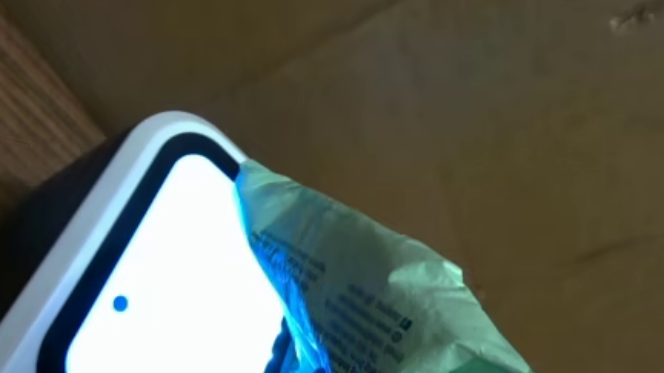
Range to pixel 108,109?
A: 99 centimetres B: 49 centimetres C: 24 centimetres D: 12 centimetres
C: 24 centimetres

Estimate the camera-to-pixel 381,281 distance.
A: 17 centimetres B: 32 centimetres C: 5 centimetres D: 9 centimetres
D: 9 centimetres

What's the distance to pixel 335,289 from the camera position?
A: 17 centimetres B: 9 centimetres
B: 9 centimetres

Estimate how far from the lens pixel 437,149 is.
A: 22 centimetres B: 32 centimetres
A: 22 centimetres

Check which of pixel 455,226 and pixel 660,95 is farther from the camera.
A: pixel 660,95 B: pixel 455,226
B: pixel 455,226

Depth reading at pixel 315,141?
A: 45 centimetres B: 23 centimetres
B: 23 centimetres

